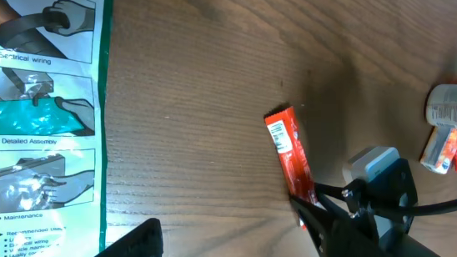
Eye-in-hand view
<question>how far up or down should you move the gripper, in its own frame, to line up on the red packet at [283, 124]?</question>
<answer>down 3.4 centimeters</answer>
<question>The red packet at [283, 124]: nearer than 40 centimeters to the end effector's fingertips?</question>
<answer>yes</answer>
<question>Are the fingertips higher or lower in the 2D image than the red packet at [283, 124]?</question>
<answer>lower</answer>
